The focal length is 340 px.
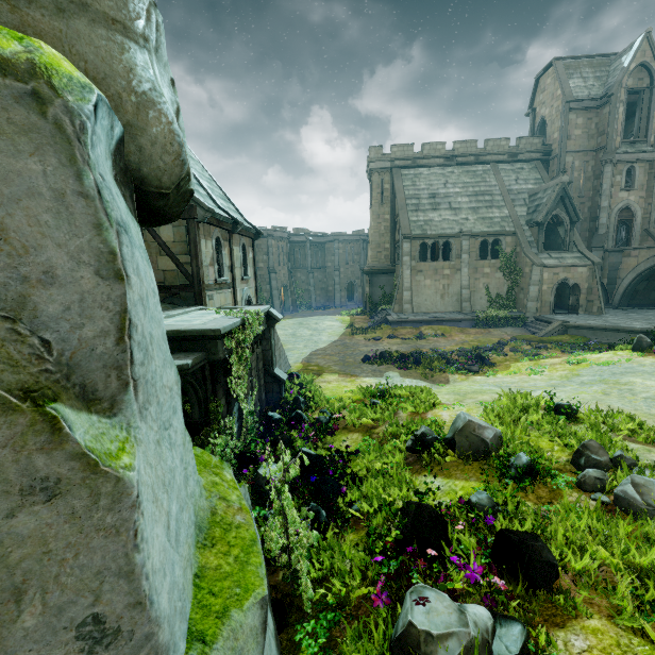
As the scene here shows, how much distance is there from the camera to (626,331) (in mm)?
20069

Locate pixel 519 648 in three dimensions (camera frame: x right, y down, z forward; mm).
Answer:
(1833, 3061, 3228)

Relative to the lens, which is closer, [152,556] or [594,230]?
[152,556]

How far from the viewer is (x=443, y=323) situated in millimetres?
26642

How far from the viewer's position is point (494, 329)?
2590cm

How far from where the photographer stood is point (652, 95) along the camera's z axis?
92.9ft

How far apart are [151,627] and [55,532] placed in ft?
2.89

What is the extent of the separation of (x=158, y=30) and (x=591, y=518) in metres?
8.42

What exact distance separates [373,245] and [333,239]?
49.6 feet

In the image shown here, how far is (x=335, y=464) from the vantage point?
754 centimetres

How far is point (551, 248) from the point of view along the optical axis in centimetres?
3052

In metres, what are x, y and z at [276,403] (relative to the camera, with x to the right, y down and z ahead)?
(-1.89, 2.85, 12.72)

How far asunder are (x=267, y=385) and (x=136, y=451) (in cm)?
1119

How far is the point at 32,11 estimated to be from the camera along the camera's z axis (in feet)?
8.88

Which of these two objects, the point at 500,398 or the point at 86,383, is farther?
the point at 500,398

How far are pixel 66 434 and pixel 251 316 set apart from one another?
26.5 ft

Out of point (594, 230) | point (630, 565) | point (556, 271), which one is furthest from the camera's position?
point (594, 230)

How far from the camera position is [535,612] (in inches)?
145

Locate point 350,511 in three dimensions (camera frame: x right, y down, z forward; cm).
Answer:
(42, 338, 621)

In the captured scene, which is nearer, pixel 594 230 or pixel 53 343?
pixel 53 343

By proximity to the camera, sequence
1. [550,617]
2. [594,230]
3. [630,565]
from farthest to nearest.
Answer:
[594,230] → [630,565] → [550,617]

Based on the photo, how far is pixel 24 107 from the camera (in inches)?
87.6

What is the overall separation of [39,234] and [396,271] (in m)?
34.0
